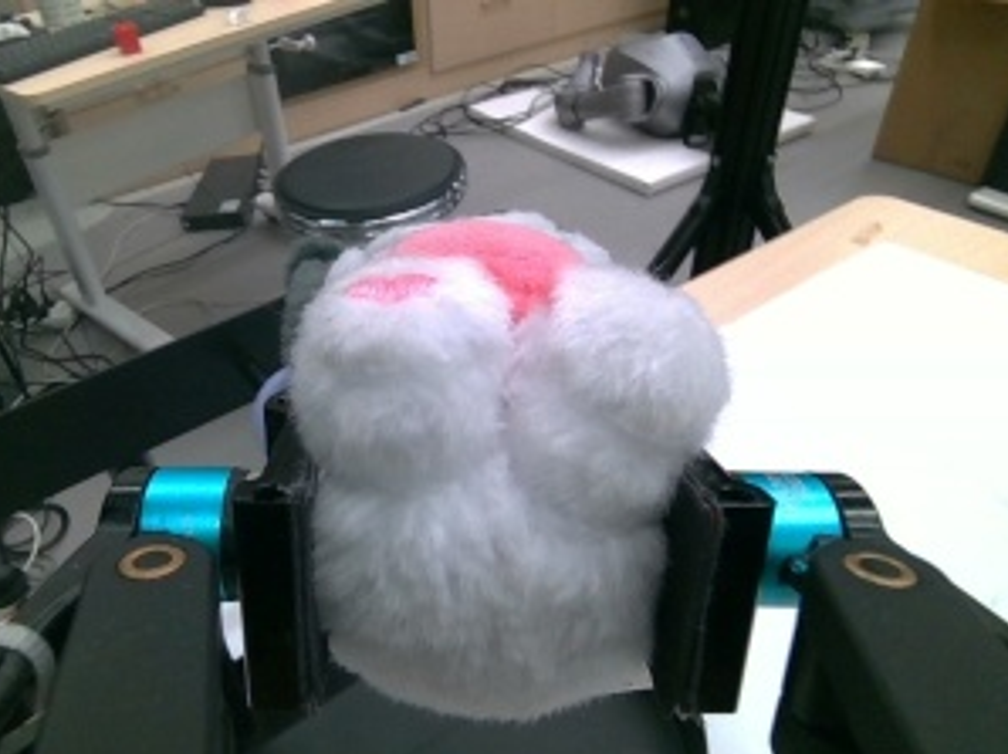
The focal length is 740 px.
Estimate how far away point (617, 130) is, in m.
2.27
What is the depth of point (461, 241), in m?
0.08
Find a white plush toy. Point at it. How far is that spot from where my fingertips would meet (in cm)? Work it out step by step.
Where the fingertips would meet: at (462, 453), depth ≈ 11.4 cm
White plush toy: at (512, 383), depth ≈ 7.5 cm
Ahead = object depth - fingertip depth = 7.5 - 11.4 = -3.9 cm
Right of the fingertips ≈ 0.2 cm
Down from the fingertips ≈ -1.0 cm
Straight-line distance = √(ahead² + right² + down²) = √((-3.9)² + 0.2² + (-1.0)²) = 4.0 cm
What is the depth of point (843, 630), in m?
0.06
